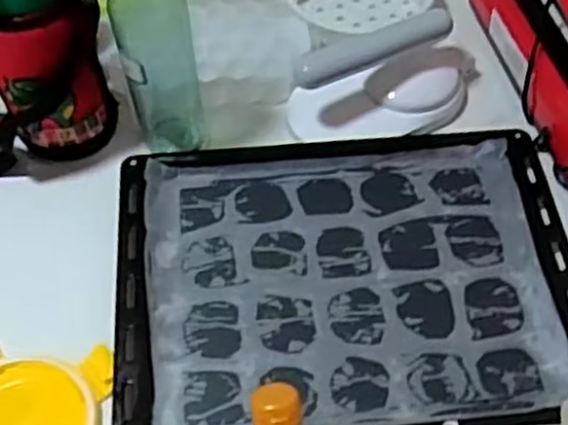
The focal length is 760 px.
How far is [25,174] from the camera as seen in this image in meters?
0.74

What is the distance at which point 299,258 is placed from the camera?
675 millimetres

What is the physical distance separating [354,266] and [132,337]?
200 mm

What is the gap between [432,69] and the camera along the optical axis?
786 mm

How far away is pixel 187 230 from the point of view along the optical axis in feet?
2.28

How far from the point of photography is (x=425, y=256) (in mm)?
675

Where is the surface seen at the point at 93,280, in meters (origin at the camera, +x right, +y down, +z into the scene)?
(-0.188, 0.068, 0.757)

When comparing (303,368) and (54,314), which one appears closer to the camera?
(303,368)

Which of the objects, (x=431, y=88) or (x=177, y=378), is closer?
(x=177, y=378)

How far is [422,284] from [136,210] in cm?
26.2

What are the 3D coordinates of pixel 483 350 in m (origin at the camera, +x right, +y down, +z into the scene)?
(0.166, 0.115, 0.615)

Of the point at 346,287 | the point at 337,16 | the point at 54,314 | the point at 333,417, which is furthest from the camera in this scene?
the point at 337,16

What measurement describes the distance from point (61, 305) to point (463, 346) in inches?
15.15

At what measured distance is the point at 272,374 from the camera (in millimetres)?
608

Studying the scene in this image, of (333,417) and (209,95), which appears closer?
(333,417)

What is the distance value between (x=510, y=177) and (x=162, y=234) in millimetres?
327

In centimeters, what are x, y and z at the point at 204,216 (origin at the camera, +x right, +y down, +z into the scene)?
(-7.3, 0.5, 70.6)

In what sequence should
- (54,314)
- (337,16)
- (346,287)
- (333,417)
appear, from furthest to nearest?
(337,16) > (54,314) > (346,287) > (333,417)

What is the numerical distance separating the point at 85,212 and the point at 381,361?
34.1cm

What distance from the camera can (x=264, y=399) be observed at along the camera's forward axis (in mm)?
510

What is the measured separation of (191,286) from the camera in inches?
25.99

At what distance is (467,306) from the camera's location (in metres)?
0.64

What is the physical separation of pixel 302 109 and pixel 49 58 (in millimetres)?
236
